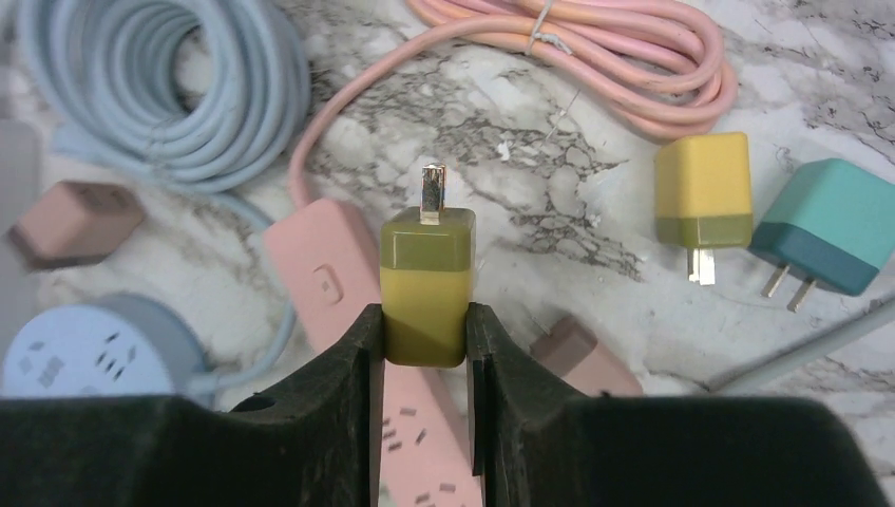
To move the round blue socket hub seen at x=107, y=348 away from the middle of the image, do I slide it left or right?
[A] right
[B] left
B

In the camera image, the round blue socket hub seen at x=107, y=348 is present on which side of the olive-yellow USB plug seen at x=426, y=250: right or left?
[A] right
[B] left
B

Is the sign of range_to(the olive-yellow USB plug seen at x=426, y=250) minus range_to(the round blue socket hub seen at x=107, y=348) negative or positive?
[A] positive
[B] negative
B

Would the round blue socket hub seen at x=107, y=348 need a longer hook than the olive-yellow USB plug seen at x=426, y=250 to pull it in to the camera?
[A] no
[B] yes
B

Once the picture is rotated 180 degrees, which would have the smaller top-origin y pixel value, the round blue socket hub seen at x=107, y=348 or the olive-yellow USB plug seen at x=426, y=250?
[A] the olive-yellow USB plug
[B] the round blue socket hub
B

